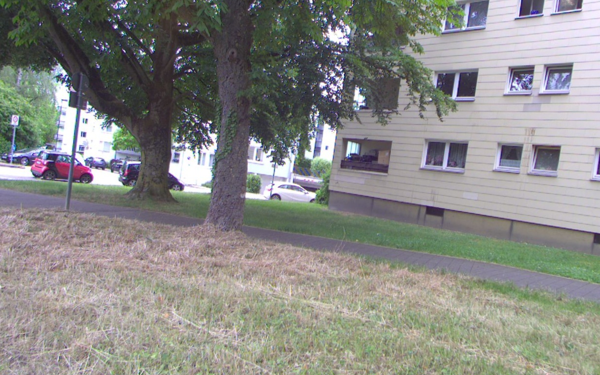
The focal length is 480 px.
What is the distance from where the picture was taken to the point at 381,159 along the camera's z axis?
2082cm

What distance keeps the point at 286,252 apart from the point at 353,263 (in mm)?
1045

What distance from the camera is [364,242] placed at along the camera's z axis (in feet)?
37.8

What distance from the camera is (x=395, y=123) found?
2020cm

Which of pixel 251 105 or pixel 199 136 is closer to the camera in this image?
pixel 251 105

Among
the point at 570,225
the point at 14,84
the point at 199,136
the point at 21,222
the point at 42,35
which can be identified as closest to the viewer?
the point at 21,222

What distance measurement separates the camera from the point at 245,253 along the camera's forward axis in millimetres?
6787

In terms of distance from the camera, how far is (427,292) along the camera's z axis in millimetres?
5771

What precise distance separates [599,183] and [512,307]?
11148 mm

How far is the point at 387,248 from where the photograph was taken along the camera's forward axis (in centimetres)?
1093

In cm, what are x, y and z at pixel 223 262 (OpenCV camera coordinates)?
(-96, 93, 621)

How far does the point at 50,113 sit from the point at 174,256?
56083 mm

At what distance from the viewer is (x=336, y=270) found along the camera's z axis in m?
6.32

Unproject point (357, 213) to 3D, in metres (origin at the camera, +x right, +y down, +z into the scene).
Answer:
(2.58, 1.12, 21.32)

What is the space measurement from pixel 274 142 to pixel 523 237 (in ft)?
30.9

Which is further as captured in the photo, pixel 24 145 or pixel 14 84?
pixel 14 84

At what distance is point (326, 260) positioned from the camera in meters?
7.05

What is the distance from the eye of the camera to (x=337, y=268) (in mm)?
6441

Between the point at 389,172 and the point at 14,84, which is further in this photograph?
the point at 14,84

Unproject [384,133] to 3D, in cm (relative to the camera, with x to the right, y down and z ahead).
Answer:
(366, -223, 2055)

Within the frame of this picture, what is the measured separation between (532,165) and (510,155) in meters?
2.46

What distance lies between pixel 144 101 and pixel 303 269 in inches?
528

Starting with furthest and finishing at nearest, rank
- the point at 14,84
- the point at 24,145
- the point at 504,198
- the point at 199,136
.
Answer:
the point at 14,84 > the point at 24,145 > the point at 199,136 > the point at 504,198
